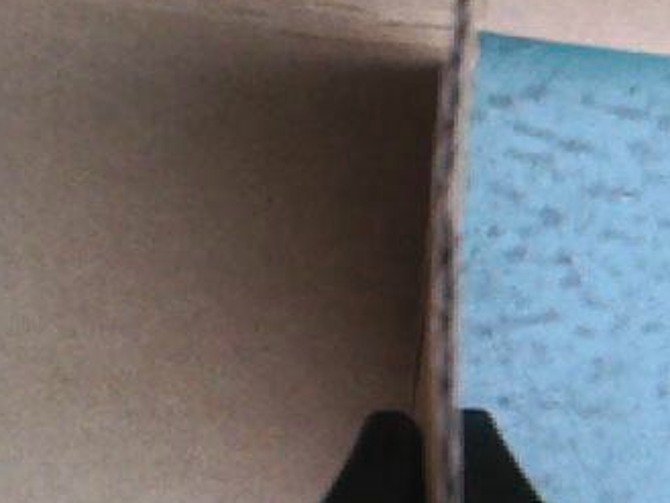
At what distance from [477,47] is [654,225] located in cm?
5.3

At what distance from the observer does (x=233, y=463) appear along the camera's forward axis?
19.3cm

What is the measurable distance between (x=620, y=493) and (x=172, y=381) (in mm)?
99

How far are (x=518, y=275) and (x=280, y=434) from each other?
5.5 centimetres

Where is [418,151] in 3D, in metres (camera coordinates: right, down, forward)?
(0.016, -0.019, 0.186)

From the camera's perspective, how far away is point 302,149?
0.182 m

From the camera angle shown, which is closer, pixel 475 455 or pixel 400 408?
pixel 475 455

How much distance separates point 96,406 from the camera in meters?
0.184

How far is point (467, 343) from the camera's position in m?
0.196

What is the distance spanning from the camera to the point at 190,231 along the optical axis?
18.1 centimetres

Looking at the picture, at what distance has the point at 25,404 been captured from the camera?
181 mm

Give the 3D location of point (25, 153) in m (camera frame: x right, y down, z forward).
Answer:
(-0.051, -0.016, 0.172)

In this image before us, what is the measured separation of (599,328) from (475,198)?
0.130 feet

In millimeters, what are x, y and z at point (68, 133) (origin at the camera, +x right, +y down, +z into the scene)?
(-44, -20, 173)

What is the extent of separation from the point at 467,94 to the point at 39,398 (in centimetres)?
9.3

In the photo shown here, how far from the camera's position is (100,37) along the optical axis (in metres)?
0.170

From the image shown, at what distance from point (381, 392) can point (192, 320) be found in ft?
0.128

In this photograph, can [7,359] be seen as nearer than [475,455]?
No

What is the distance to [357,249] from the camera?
18.8cm

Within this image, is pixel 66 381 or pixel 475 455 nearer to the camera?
pixel 475 455

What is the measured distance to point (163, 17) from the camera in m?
0.172
